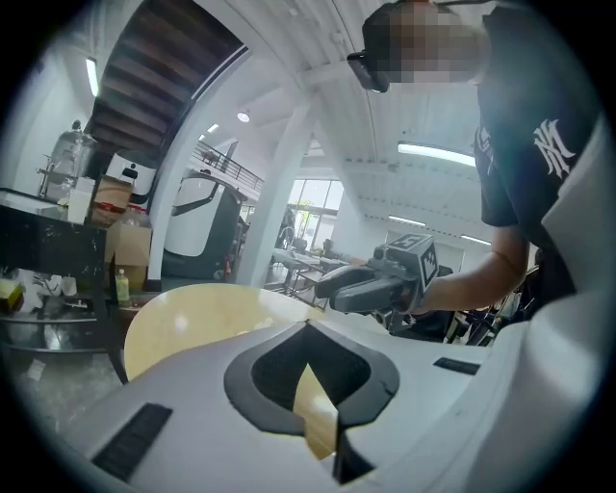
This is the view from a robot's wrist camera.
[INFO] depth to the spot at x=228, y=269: 1.49 m.
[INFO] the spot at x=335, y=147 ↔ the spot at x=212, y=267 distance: 2.52 m.
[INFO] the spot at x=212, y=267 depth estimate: 1.32 m.
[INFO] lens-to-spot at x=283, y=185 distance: 1.41 m.
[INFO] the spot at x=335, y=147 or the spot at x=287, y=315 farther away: The spot at x=335, y=147.
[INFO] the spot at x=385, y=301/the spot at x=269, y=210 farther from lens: The spot at x=269, y=210.
